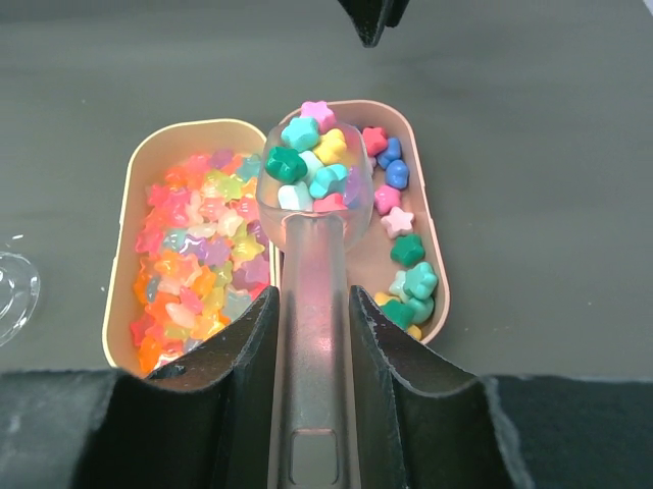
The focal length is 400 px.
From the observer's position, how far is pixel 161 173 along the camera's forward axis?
308mm

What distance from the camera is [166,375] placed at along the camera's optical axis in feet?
0.249

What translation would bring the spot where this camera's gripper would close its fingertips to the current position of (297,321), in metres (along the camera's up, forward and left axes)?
(-0.005, -0.013, 0.006)

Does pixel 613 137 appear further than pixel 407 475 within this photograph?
Yes

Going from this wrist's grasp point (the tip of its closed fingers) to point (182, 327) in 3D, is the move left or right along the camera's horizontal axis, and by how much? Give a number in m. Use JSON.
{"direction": "left", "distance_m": 0.087}

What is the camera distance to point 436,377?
2.95 inches

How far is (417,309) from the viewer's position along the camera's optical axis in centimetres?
24.6

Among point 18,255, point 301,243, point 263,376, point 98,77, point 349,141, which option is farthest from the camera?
point 98,77

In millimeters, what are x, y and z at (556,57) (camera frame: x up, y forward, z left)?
(180, 372, -217)

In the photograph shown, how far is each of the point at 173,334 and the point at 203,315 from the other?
21 mm

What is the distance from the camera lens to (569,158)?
32.2 centimetres

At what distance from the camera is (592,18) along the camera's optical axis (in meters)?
0.393

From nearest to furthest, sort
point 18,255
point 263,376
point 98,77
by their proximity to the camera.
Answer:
point 263,376 < point 18,255 < point 98,77

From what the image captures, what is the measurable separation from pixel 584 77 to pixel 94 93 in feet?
1.494

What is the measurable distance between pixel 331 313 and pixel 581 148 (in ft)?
0.977

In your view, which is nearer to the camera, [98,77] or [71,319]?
[71,319]

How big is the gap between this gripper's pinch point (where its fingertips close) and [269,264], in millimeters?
118

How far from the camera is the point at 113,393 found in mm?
33

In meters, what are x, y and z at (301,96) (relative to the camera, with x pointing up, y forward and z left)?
(0.138, 0.363, 0.023)

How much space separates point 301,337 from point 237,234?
0.158 metres

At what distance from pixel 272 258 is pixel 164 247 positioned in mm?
79

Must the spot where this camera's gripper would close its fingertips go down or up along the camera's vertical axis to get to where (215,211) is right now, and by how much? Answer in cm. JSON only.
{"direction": "up", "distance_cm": 4.6}

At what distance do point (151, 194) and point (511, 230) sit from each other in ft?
0.881

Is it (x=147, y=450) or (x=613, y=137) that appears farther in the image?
(x=613, y=137)

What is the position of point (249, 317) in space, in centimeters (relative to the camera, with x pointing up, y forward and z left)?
(-2.0, 11.6, 2.2)

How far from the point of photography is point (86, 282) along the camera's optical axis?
29.1 centimetres

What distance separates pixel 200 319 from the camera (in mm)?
252
